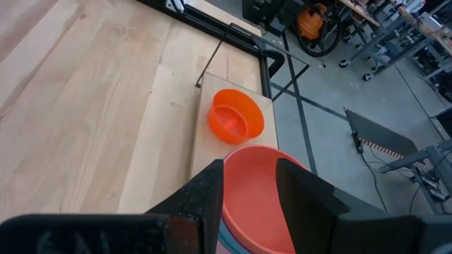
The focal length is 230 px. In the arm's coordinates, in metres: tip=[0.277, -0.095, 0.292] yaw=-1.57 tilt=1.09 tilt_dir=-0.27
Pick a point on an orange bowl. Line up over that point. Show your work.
Orange bowl: pixel (234, 116)
Going straight down, the gripper lands: below the picture
Offset right in the picture ≈ 0.134 m
Offset up in the picture ≈ 0.276 m
Picture right, in the arm's axes = (cos(yaw), sin(yaw)) = (cos(-1.57), sin(-1.57)) = (0.001, -1.000)
Picture up, in the arm's axes = (-sin(yaw), cos(yaw)) = (1.000, 0.001)
Move = offset right × picture right + offset up × picture up = 0.134 × (0.001, -1.000) + 0.276 × (1.000, 0.001) = (0.276, -0.134) m
Goal = tip + move = (0.277, -0.095) + (0.276, -0.134) = (0.553, -0.229) m
Length of the move = √(0.276² + (-0.134)²) = 0.307 m
Already lined up (within 0.02 m)? 0.307 ≥ 0.02, so no
